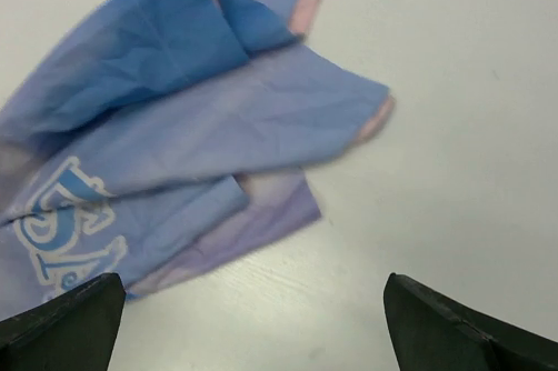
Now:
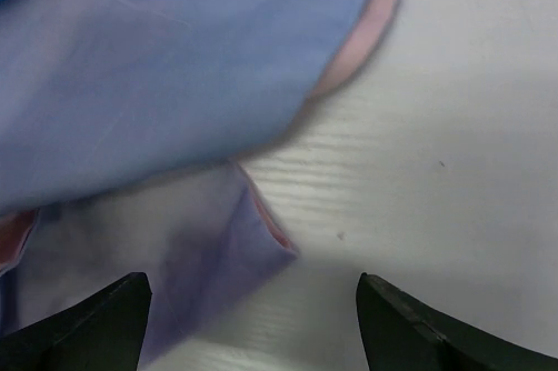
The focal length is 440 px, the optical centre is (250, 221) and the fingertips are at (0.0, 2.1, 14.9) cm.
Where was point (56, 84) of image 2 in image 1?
[233, 119]
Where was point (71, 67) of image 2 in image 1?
[241, 112]
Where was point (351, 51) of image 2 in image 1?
[366, 129]
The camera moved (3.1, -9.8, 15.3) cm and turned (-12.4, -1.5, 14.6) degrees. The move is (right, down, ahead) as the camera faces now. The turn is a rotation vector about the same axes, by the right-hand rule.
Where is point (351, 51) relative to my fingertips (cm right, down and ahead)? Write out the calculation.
Match in image 1: (366, 129)
Lens distortion: small
Without the rotation = (366, 129) rotated by (12.4, 1.5, -14.6) degrees = (346, -8)
Shift in y = -8 - 51 = -59 px
Pixels from centre = -8 - 221 = -229 px
Depth = (focal length · move down - pixels from centre · move ahead) / shift = (440 · (-9.8) - (-229) · 15.3) / (-59) = (-4312 - (-3503.7)) / (-59) = -808.3 / (-59) = 13.7 cm
Right of the camera = (x - centre x) · depth / focal length = (351 - 250) · 13.7 / 440 = 3.1 cm
Down from the camera = (y - centre y) · depth / focal length = (51 - 221) · 13.7 / 440 = -5.3 cm
Offset = (right, down, depth) - fingertips = (3.1, -5.3, 13.7) - (0.0, 2.1, 14.9) = (3.1, -7.4, -1.2) cm
Between the fingers? no
